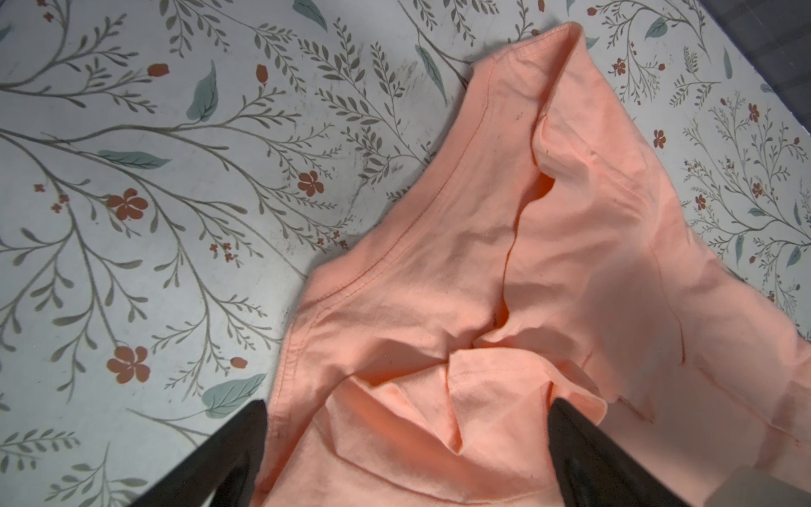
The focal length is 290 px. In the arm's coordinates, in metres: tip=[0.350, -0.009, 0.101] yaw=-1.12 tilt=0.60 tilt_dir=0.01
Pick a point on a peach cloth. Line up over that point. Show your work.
Peach cloth: at (508, 298)
Going straight down, the gripper lands at: (363, 351)
Gap right in the image ≈ 0.105 m
Gap up in the image ≈ 0.028 m
Image right, in the arm's axes = (cos(yaw), sin(yaw)) = (cos(-1.12), sin(-1.12)) = (0.436, -0.900)
Image up, in the arm's axes = (-sin(yaw), cos(yaw)) = (0.900, 0.436)
Move = gap right × image right + gap up × image up = 0.105 × (0.436, -0.900) + 0.028 × (0.900, 0.436) = (0.071, -0.082) m
Target = tip + move = (0.350, -0.009) + (0.071, -0.082) = (0.421, -0.091) m
Length of the move = √(0.071² + (-0.082)²) = 0.108 m
Lined up already (within 0.02 m)? 0.108 ≥ 0.02, so no
